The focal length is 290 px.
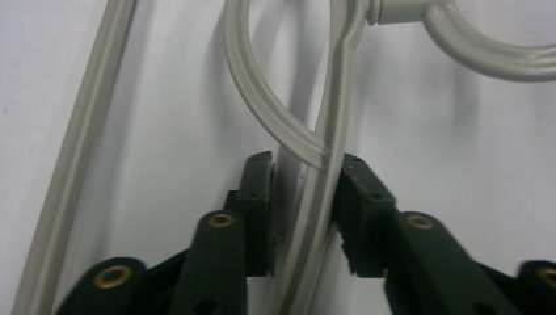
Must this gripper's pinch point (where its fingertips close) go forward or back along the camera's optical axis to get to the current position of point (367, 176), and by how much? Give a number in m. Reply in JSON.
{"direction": "back", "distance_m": 0.032}

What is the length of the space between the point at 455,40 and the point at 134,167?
12.2 cm

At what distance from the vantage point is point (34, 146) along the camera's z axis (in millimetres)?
117

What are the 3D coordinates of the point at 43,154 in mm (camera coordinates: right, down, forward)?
(-96, -1, 116)

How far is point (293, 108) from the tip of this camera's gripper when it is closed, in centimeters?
3.2

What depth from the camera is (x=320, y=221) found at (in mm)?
84

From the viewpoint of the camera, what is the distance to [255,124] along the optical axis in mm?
122

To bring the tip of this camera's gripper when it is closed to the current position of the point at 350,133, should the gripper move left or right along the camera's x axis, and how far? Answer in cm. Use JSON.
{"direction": "right", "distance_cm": 2.2}

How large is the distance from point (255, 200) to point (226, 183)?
0.146ft

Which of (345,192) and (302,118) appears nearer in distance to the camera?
(345,192)

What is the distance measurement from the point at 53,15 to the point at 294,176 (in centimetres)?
14.2

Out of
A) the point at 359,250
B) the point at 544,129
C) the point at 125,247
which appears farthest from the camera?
the point at 544,129

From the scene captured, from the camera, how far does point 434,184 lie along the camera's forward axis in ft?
0.387

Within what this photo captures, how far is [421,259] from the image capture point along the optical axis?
57 millimetres

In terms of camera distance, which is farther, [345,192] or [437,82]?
[437,82]

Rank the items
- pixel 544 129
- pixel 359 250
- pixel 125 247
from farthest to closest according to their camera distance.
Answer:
pixel 544 129 → pixel 125 247 → pixel 359 250

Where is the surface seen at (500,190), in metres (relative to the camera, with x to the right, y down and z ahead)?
(0.093, 0.014, 0.118)

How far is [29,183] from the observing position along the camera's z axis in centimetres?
11.2

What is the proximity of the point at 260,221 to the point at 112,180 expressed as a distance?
75mm

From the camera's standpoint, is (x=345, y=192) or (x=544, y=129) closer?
(x=345, y=192)

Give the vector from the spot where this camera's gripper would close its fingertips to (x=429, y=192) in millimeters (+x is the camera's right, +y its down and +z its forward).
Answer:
(53, 7, 3)

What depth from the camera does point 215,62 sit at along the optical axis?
132 mm

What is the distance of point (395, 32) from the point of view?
5.49 inches

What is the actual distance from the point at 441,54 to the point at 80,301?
162 millimetres

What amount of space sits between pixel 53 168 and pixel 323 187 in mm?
103

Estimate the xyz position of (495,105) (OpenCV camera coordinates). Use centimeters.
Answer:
(10.0, -2.4, 13.0)

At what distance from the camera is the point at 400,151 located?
122 mm
